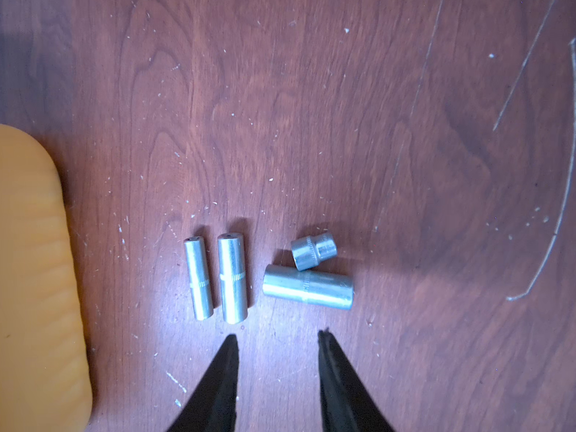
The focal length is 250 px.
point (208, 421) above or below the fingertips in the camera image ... below
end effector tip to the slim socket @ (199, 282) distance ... 3 inches
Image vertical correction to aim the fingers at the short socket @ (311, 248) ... up
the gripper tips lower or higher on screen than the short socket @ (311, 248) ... lower
